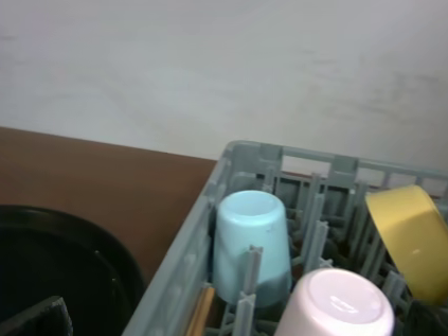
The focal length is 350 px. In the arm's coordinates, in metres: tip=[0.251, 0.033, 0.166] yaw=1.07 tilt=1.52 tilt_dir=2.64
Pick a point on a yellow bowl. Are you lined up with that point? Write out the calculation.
Yellow bowl: pixel (419, 242)
Going straight down, the gripper lands: below the picture
Gap right in the picture ≈ 0.157 m
Gap up in the picture ≈ 0.158 m
Picture right, in the arm's axes = (cos(yaw), sin(yaw)) = (cos(1.07), sin(1.07)) = (0.480, 0.877)
Picture up, in the arm's axes = (-sin(yaw), cos(yaw)) = (-0.877, 0.480)
Move = gap right × picture right + gap up × picture up = 0.157 × (0.480, 0.877) + 0.158 × (-0.877, 0.480) = (-0.063, 0.214) m
Goal = tip + move = (0.251, 0.033) + (-0.063, 0.214) = (0.188, 0.247) m
Distance to move = √((-0.063)² + 0.214²) = 0.223 m
Lined up (within 0.02 m)? 0.223 ≥ 0.02, so no
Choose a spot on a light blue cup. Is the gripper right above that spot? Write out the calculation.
Light blue cup: pixel (250, 216)
Going straight down, the gripper lands: below the picture
Gap right in the picture ≈ 0.019 m
Gap up in the picture ≈ 0.167 m
Picture right, in the arm's axes = (cos(yaw), sin(yaw)) = (cos(1.07), sin(1.07)) = (0.480, 0.877)
Picture up, in the arm's axes = (-sin(yaw), cos(yaw)) = (-0.877, 0.480)
Move = gap right × picture right + gap up × picture up = 0.019 × (0.480, 0.877) + 0.167 × (-0.877, 0.480) = (-0.137, 0.097) m
Goal = tip + move = (0.251, 0.033) + (-0.137, 0.097) = (0.114, 0.130) m
Distance to move = √((-0.137)² + 0.097²) = 0.168 m
Lined up (within 0.02 m)? 0.168 ≥ 0.02, so no
